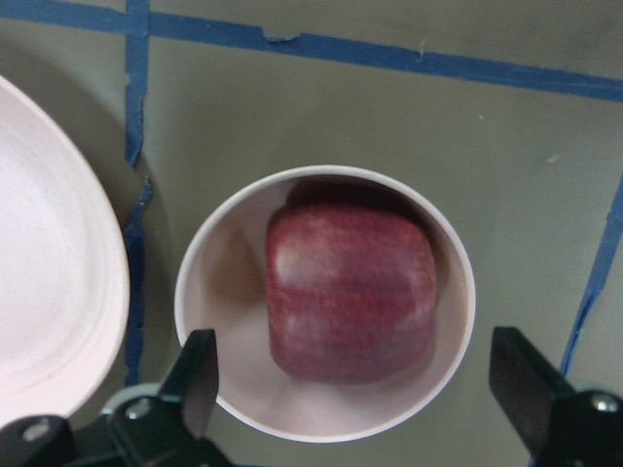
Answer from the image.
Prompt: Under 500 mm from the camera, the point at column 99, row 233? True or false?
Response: true

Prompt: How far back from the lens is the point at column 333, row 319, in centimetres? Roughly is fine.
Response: roughly 19 cm

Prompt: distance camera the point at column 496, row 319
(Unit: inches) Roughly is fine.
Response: roughly 11 in

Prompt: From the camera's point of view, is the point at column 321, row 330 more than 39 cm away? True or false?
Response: false

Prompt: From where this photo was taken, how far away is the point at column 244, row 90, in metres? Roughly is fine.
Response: roughly 0.22 m

